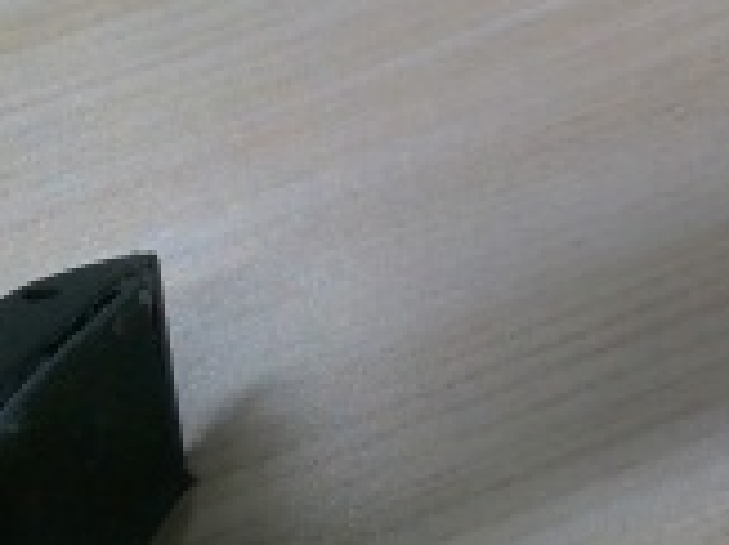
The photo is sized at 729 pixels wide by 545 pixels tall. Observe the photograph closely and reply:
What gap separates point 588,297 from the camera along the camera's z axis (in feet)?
0.36

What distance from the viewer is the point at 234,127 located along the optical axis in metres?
0.13

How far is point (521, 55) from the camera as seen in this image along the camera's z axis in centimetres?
12.3

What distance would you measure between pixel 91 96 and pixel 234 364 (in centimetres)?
4.2

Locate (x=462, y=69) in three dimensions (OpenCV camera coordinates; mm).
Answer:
(13, -26, 124)

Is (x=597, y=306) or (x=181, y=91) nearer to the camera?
(x=597, y=306)

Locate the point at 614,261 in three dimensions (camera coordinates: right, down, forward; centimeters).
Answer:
(2.9, -0.1, 11.0)

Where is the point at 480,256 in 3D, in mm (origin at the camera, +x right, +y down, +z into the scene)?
(14, -2, 113)

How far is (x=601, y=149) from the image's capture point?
0.12 m

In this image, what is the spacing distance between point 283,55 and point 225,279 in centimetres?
3.1

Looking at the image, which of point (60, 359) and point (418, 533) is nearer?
point (60, 359)

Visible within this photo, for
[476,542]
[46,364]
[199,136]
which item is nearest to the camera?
[46,364]

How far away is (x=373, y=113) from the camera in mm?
124

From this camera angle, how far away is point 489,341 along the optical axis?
10.9 cm

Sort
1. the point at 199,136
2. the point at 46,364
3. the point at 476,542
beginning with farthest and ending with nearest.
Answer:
the point at 199,136
the point at 476,542
the point at 46,364

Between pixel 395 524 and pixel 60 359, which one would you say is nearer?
pixel 60 359

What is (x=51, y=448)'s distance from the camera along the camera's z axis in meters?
0.08

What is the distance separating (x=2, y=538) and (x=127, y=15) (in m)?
0.08

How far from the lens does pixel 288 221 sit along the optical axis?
12.0 centimetres

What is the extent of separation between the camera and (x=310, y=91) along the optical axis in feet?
0.41

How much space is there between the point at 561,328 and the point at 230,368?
0.04m
